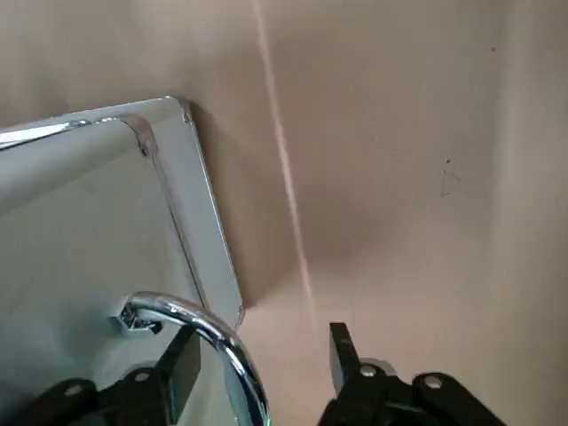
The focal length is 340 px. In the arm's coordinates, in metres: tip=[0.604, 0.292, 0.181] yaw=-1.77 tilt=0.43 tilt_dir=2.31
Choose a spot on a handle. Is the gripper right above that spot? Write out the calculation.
Handle: at (200, 328)
Spot straight below the gripper: (327, 191)
Offset right in the picture ≈ -0.023 m
Offset up in the picture ≈ 0.014 m, ignoring height (the point only appears below the landing spot because of the viewpoint)
Picture right, in the arm's axes = (cos(yaw), sin(yaw)) = (cos(-1.77), sin(-1.77)) = (-0.198, -0.980)
Picture up, in the arm's axes = (-sin(yaw), cos(yaw)) = (0.980, -0.198)
Move = offset right × picture right + offset up × picture up = -0.023 × (-0.198, -0.980) + 0.014 × (0.980, -0.198) = (0.018, 0.020) m
Target = tip + move = (0.604, 0.292) + (0.018, 0.020) = (0.622, 0.312) m
Distance to move = √(0.018² + 0.020²) = 0.027 m
Lined up (within 0.02 m)? 0.027 ≥ 0.02, so no
